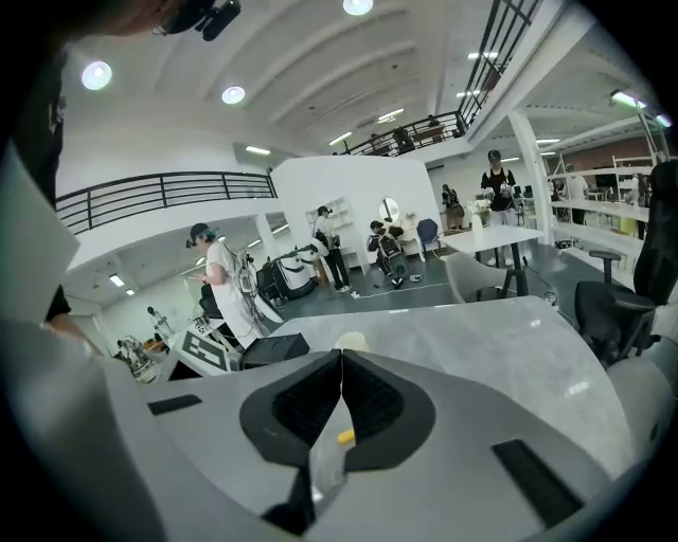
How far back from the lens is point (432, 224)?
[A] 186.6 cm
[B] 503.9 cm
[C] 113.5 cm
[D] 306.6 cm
[D] 306.6 cm
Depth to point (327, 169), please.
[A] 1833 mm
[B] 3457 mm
[B] 3457 mm
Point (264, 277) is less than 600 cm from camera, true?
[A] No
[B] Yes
[B] Yes
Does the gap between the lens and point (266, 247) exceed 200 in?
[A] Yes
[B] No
[B] No
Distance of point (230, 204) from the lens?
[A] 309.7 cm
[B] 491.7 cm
[A] 309.7 cm
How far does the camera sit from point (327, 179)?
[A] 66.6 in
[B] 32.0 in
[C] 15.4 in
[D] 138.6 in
[D] 138.6 in
